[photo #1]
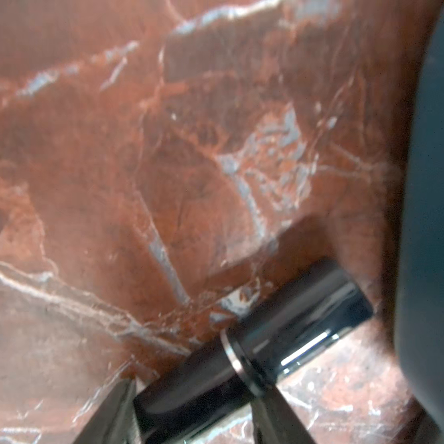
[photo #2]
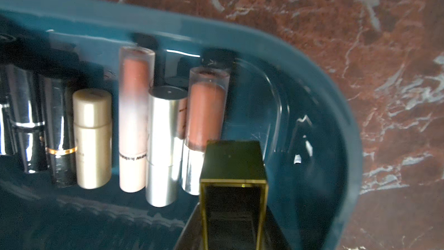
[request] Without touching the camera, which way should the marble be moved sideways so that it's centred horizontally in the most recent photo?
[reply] left
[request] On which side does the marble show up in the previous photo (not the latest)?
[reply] left
